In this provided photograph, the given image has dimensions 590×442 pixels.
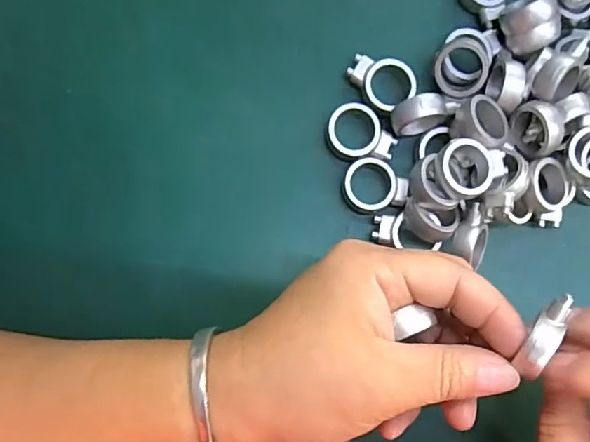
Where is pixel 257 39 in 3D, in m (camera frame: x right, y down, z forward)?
(-0.015, -0.085, 0.276)

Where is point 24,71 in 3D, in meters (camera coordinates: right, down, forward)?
(-0.118, -0.064, 0.269)

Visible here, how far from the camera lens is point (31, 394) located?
0.19 meters

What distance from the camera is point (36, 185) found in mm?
266

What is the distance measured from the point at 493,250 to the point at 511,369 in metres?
0.09

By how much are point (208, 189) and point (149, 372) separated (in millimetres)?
103

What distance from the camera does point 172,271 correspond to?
0.861 ft

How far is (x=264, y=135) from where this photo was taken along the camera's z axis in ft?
0.88

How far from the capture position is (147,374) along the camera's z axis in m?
0.19

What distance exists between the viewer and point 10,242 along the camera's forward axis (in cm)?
26.5

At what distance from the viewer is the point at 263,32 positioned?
0.28 metres

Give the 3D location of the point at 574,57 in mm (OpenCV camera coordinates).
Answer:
(131, -75, 243)

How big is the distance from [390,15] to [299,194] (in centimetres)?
10.1

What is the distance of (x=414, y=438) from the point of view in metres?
0.25

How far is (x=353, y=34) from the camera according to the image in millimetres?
275

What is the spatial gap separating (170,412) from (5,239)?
0.434 ft
